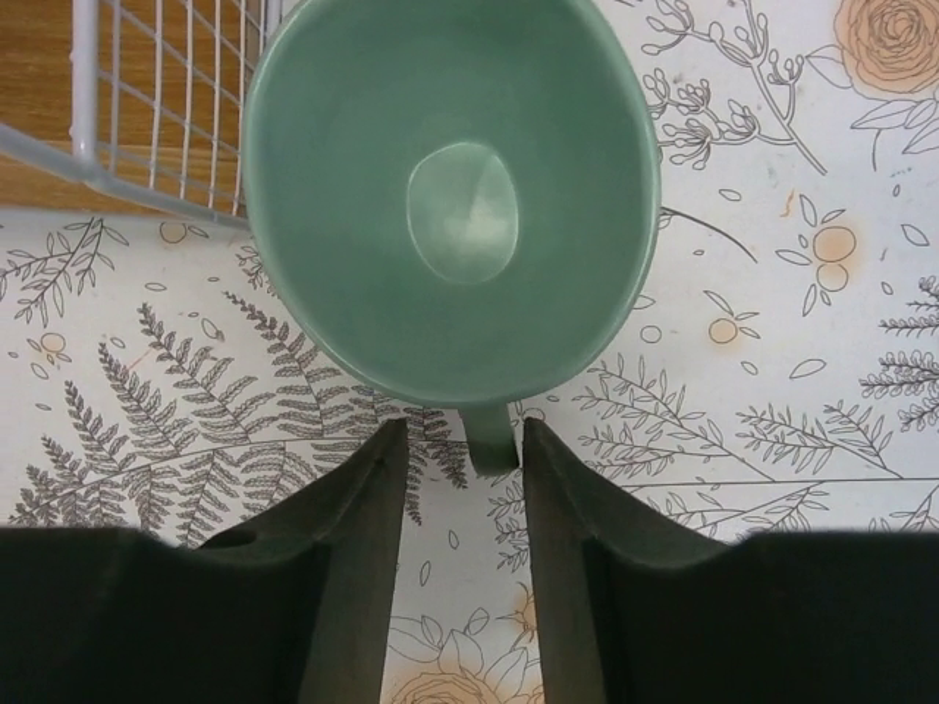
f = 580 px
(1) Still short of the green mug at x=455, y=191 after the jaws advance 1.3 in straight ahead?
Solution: Yes
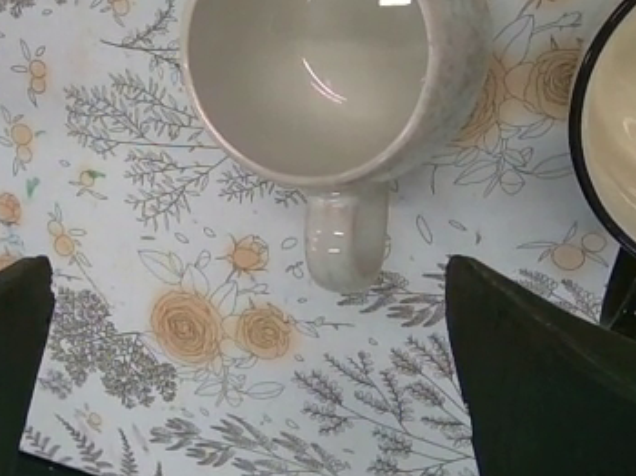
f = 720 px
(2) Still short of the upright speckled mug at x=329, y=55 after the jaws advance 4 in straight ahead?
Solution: Yes
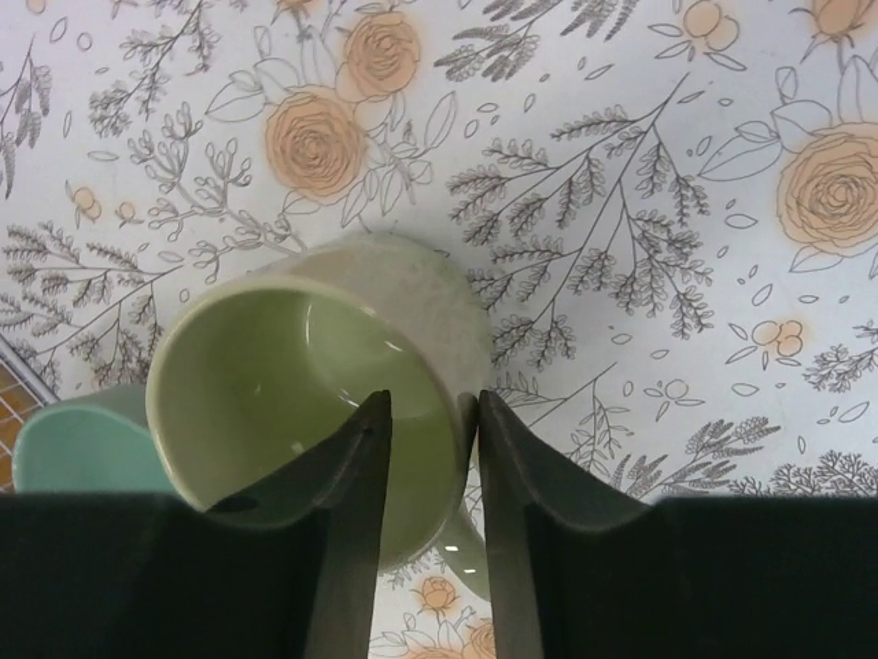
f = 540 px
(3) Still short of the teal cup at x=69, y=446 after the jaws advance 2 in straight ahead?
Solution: No
